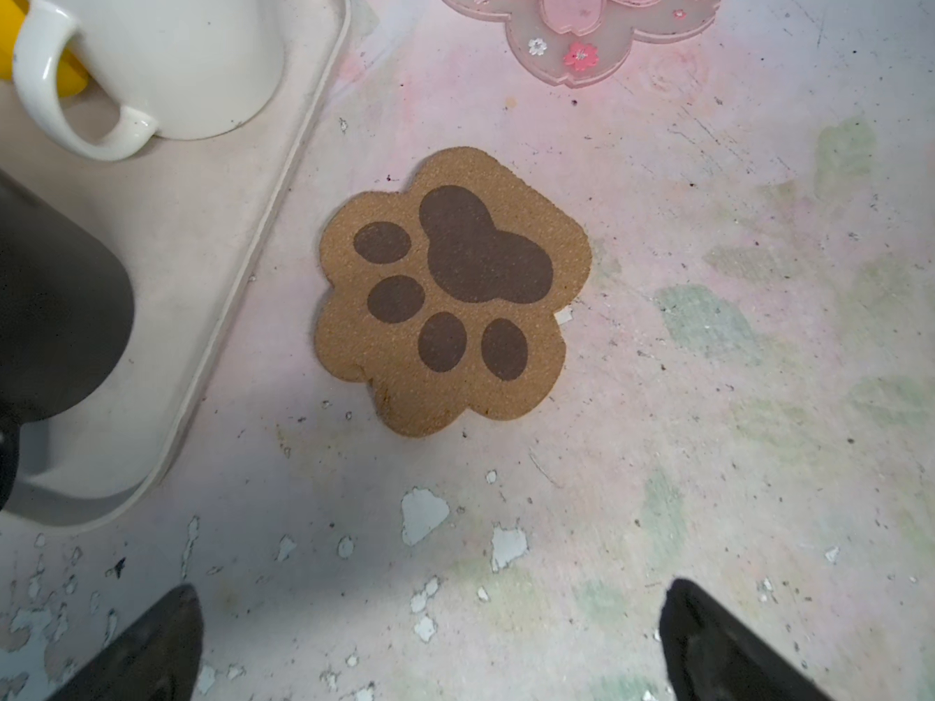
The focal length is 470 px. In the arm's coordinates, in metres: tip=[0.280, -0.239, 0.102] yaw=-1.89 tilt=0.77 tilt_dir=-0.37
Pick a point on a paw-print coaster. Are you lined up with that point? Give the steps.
Paw-print coaster: pixel (454, 262)
Going straight down, the gripper lands at: (419, 533)
Offset right in the image ≈ 0.015 m
Offset up in the image ≈ 0.106 m
Image right, in the arm's axes = (cos(yaw), sin(yaw)) = (cos(-1.89), sin(-1.89)) = (-0.314, -0.949)
Image up, in the arm's axes = (-sin(yaw), cos(yaw)) = (0.949, -0.314)
Move = offset right × image right + offset up × image up = 0.015 × (-0.314, -0.949) + 0.106 × (0.949, -0.314) = (0.096, -0.048) m
Goal = tip + move = (0.280, -0.239) + (0.096, -0.048) = (0.376, -0.287) m
Length of the move = √(0.096² + (-0.048)²) = 0.107 m
Lined up (within 0.02 m)? 0.107 ≥ 0.02, so no
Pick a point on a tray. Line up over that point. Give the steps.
Tray: pixel (179, 207)
Going straight down, the gripper lands at: (419, 533)
Offset right in the image ≈ -0.111 m
Offset up in the image ≈ 0.131 m
Image right, in the arm's axes = (cos(yaw), sin(yaw)) = (cos(-1.89), sin(-1.89)) = (-0.314, -0.949)
Image up, in the arm's axes = (-sin(yaw), cos(yaw)) = (0.949, -0.314)
Move = offset right × image right + offset up × image up = -0.111 × (-0.314, -0.949) + 0.131 × (0.949, -0.314) = (0.159, 0.064) m
Goal = tip + move = (0.280, -0.239) + (0.159, 0.064) = (0.439, -0.175) m
Length of the move = √(0.159² + 0.064²) = 0.171 m
Already lined up (within 0.02 m)? 0.171 ≥ 0.02, so no
